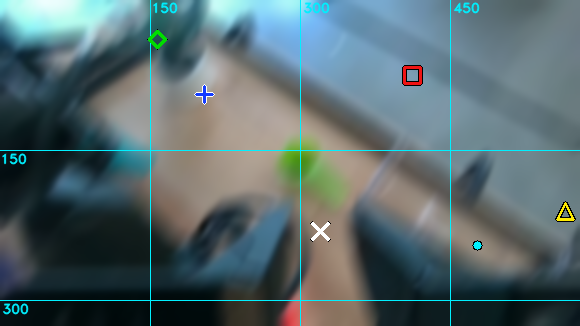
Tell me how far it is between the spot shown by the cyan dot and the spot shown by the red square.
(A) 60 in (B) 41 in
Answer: A
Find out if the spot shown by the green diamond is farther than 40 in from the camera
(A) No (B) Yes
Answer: A
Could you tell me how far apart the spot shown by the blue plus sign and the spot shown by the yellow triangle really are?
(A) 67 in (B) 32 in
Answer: A
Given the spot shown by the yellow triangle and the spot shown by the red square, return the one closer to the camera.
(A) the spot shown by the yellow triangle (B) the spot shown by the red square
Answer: A
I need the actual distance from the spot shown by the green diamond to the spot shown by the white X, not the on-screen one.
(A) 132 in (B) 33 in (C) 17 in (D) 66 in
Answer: C
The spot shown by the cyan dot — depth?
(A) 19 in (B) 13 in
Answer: A
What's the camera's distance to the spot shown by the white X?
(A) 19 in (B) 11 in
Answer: A
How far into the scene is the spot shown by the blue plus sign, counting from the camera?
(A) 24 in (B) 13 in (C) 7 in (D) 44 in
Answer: A
